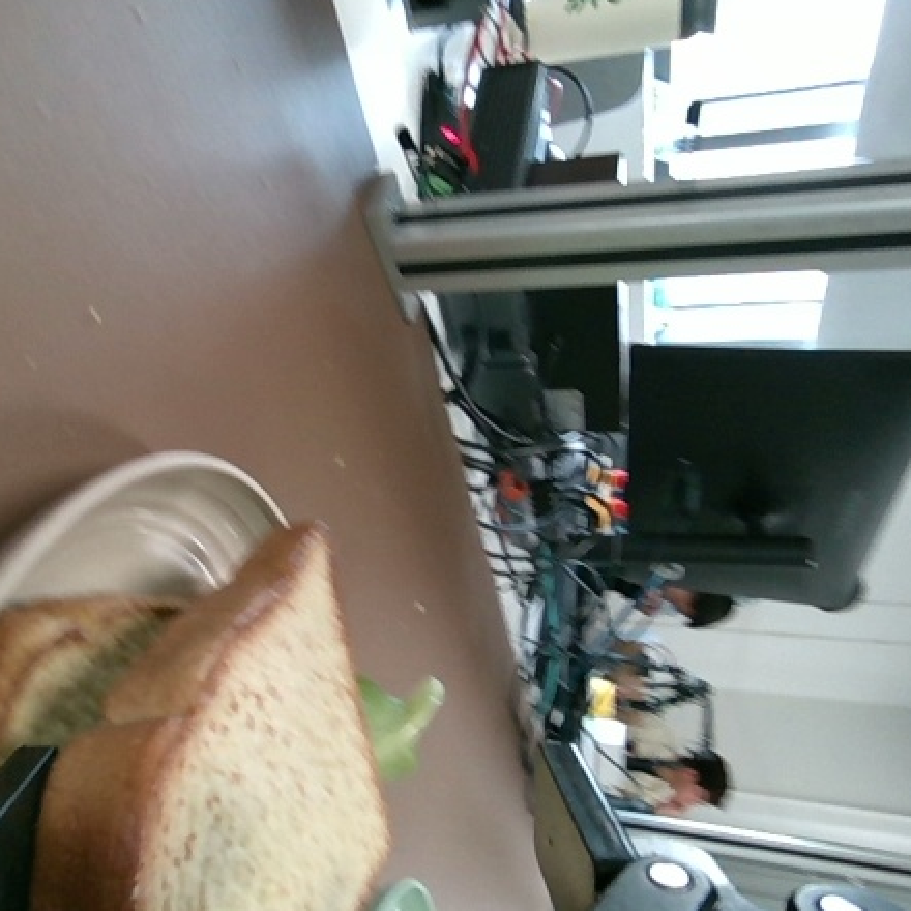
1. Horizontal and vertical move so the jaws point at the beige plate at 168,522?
Left 4.5 cm, then up 3.6 cm
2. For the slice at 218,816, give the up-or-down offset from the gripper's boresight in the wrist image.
Down 1.0 cm
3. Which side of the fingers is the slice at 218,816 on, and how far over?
Left 1.7 cm
